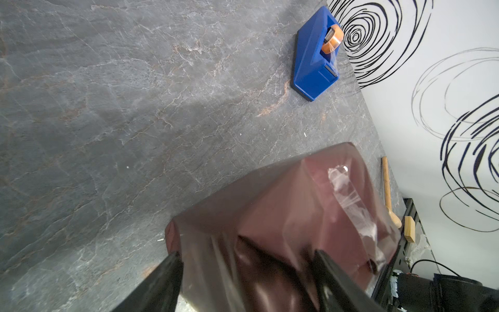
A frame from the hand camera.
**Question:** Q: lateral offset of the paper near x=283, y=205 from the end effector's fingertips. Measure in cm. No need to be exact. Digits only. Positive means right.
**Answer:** +2

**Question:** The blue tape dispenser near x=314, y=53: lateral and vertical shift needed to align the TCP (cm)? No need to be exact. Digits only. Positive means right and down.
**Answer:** [+12, -10]

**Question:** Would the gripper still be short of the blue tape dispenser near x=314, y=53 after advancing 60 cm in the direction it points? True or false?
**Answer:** false

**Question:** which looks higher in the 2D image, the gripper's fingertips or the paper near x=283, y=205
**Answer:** the paper near x=283, y=205

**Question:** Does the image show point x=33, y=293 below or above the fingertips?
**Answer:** below

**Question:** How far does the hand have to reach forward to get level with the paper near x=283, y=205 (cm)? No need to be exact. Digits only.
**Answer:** 1

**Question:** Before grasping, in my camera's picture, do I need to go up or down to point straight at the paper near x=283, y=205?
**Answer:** up

